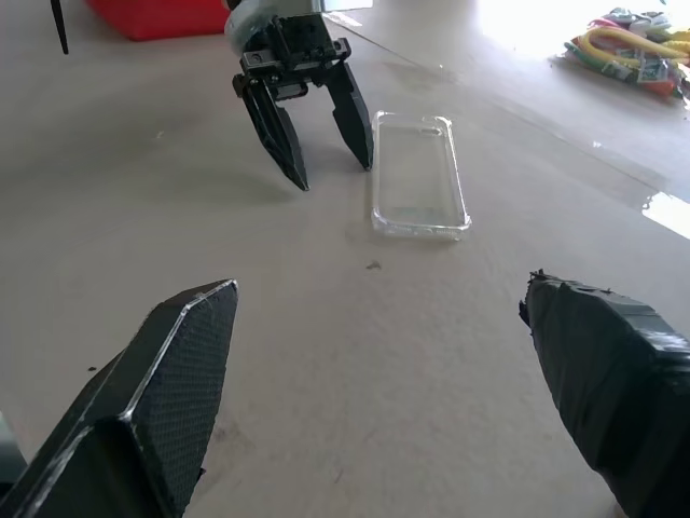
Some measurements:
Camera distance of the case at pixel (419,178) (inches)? 11.3 in
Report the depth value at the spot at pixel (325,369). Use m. 0.192 m
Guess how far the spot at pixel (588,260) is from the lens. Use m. 0.247 m
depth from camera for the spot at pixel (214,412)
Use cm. 8.4 cm
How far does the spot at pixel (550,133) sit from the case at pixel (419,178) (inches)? 5.5 in
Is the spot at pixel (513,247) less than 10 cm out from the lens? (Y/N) N
